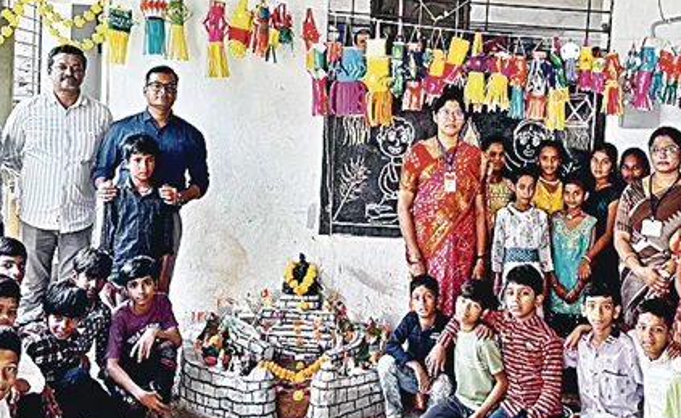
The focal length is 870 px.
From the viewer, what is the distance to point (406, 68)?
14.9 ft

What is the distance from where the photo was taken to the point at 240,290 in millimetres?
4936

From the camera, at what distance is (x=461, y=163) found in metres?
4.27

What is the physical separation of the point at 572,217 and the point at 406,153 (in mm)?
939

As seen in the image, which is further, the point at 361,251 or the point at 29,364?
the point at 361,251

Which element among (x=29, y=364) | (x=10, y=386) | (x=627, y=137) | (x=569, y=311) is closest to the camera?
(x=10, y=386)

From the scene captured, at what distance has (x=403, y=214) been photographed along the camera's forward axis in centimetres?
436

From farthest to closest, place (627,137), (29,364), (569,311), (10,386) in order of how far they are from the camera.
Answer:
(627,137) → (569,311) → (29,364) → (10,386)

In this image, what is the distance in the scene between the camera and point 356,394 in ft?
13.5

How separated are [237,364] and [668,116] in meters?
2.86

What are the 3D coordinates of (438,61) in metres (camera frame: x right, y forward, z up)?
(0.51, 4.48, 0.76)

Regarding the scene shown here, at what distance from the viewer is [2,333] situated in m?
2.60

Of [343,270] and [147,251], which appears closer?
[147,251]

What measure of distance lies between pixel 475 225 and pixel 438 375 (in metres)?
0.79

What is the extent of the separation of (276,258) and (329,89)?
39.2 inches

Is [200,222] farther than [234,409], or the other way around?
[200,222]

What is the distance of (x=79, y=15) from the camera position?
498cm

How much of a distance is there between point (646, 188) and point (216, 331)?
2206mm

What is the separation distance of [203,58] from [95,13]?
60 centimetres

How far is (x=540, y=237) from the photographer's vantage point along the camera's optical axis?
4.13 metres

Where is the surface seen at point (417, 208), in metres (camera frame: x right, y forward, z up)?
(0.39, 4.34, 0.00)

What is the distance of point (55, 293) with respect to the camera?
3540 mm

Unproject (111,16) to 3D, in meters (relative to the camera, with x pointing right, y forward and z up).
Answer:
(-1.17, 4.50, 0.98)
